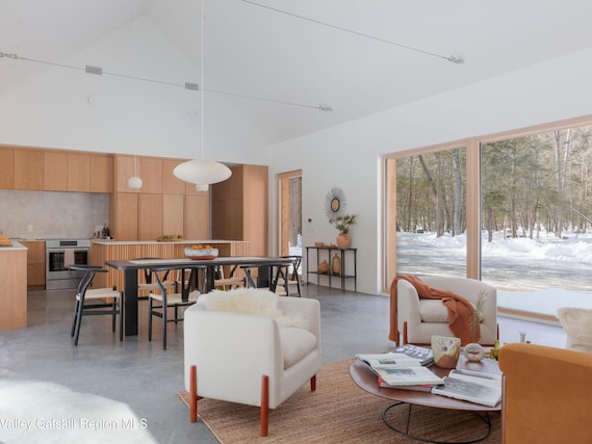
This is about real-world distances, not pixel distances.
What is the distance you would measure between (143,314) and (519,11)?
5.51 metres

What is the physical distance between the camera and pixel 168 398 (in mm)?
2969

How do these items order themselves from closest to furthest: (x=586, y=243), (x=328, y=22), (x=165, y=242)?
(x=586, y=243) < (x=328, y=22) < (x=165, y=242)

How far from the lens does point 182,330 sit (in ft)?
15.9

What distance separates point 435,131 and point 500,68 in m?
1.23

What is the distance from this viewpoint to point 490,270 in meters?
6.00

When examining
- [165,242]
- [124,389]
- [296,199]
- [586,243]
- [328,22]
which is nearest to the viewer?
[124,389]

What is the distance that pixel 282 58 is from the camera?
24.7 feet

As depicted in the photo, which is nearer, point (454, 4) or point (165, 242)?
point (454, 4)

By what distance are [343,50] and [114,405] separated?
18.1 feet

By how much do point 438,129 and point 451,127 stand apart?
0.68ft

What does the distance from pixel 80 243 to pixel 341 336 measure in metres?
5.88

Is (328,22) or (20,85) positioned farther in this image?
(20,85)

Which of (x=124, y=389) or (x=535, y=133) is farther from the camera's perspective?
(x=535, y=133)

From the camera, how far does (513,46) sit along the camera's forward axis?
17.3 feet

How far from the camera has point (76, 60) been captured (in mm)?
8019

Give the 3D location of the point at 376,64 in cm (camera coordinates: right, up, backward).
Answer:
(113, 223, -656)

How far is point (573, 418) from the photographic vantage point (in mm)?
1600

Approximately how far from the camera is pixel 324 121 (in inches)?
333

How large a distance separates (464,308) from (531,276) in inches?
87.0

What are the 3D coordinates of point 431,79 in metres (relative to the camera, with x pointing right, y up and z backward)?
(1.84, 1.94, -6.33)

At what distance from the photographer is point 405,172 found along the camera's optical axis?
23.7 ft

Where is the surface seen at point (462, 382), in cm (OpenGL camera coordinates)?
(87, -83, -242)
